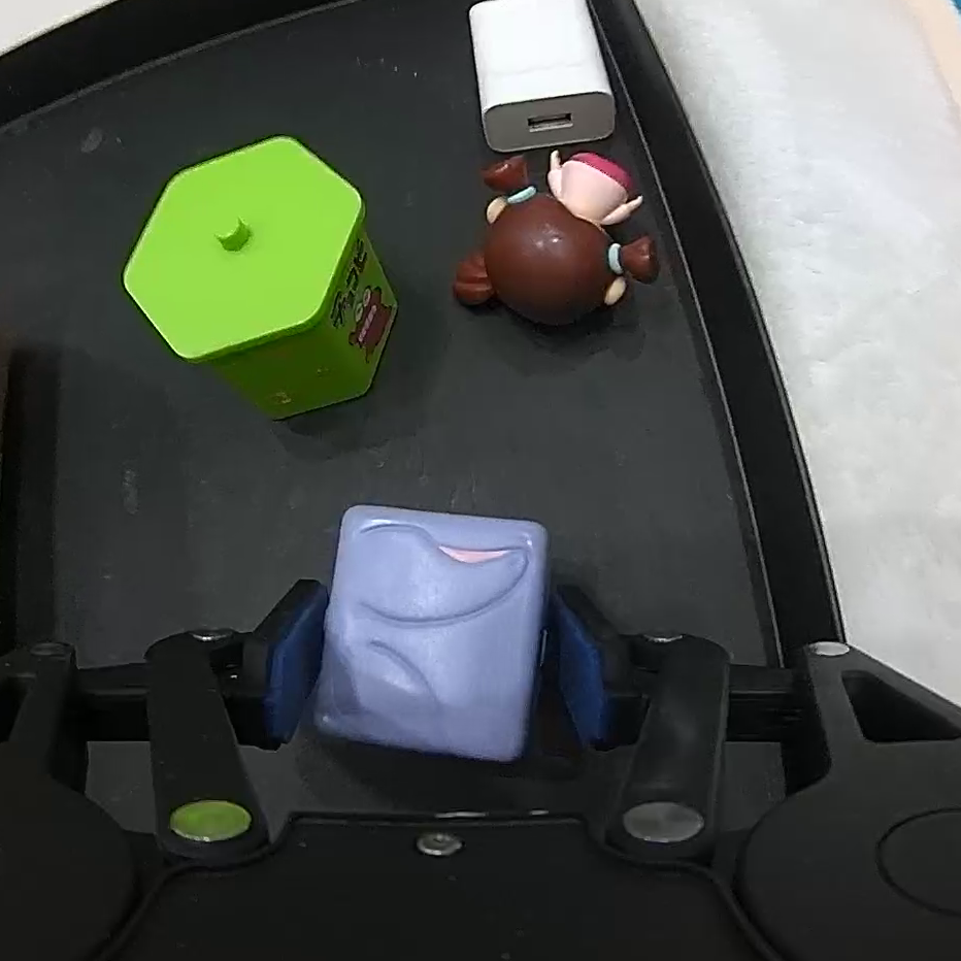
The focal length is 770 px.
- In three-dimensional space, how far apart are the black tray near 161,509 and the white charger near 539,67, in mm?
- 156 mm
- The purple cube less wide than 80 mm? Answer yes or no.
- yes
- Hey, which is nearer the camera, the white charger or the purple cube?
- the purple cube
